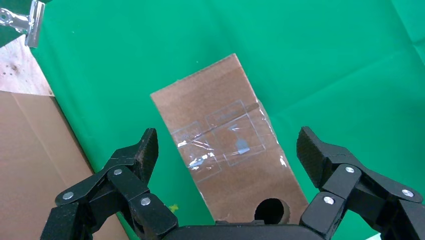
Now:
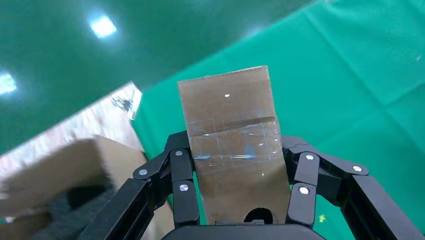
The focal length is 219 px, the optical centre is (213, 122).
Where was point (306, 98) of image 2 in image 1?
[302, 25]
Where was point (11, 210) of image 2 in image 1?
out of view
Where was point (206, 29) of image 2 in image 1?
out of view
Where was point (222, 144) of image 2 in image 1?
moved
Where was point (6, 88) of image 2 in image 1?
out of view
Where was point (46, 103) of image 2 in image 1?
out of view
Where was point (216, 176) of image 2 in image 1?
moved
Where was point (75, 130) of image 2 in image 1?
out of view
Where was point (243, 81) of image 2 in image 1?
moved
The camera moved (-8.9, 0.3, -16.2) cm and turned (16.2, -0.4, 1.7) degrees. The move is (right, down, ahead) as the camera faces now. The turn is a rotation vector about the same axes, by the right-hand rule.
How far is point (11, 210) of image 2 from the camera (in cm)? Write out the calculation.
In image 1: out of view, so can't triangulate
Estimated depth ≈ 36.6 cm
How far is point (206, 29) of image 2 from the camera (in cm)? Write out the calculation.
In image 1: out of view, so can't triangulate
Estimated depth ≈ 61.7 cm
